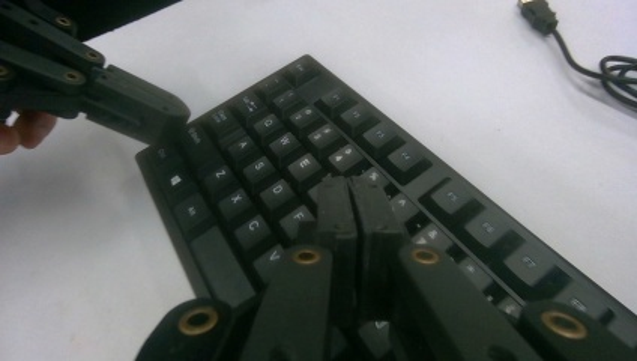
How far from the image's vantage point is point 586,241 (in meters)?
0.15

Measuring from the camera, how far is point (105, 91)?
153mm

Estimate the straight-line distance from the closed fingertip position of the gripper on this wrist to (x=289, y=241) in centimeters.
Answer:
4.5

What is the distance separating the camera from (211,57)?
10.43 inches

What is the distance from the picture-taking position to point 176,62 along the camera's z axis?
0.878 ft

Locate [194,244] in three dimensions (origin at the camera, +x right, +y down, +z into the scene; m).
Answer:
(-0.057, 0.030, 0.151)

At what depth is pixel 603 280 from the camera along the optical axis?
0.450 feet

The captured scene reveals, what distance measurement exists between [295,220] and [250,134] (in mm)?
67

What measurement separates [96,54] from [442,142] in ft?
0.61

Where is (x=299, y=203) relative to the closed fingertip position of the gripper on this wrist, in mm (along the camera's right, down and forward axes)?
(-17, 4, 41)

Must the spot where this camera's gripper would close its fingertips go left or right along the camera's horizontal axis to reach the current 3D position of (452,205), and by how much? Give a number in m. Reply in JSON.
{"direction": "right", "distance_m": 0.049}

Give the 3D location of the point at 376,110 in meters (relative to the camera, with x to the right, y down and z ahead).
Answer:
(0.032, -0.039, 0.181)

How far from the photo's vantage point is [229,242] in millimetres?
152

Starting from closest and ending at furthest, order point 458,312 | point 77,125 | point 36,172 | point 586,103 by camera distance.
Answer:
point 458,312 → point 586,103 → point 36,172 → point 77,125

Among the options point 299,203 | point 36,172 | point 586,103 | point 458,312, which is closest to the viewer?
point 458,312

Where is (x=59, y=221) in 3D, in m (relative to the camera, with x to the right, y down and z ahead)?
(-0.153, 0.024, 0.191)

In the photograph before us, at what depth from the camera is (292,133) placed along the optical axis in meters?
0.18

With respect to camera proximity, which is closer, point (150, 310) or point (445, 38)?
point (150, 310)

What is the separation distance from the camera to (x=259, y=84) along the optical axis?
210 millimetres

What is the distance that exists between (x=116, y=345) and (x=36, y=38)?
0.14 metres

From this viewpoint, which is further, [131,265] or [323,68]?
[323,68]

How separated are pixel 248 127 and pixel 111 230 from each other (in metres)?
0.10

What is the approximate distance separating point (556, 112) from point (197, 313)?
218mm

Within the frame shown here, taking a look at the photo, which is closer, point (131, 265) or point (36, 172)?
point (131, 265)

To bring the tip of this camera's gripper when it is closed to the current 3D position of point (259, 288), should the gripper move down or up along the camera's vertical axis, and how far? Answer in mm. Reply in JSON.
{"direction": "down", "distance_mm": 38}

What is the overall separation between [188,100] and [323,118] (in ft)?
0.38

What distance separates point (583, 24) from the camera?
0.23 metres
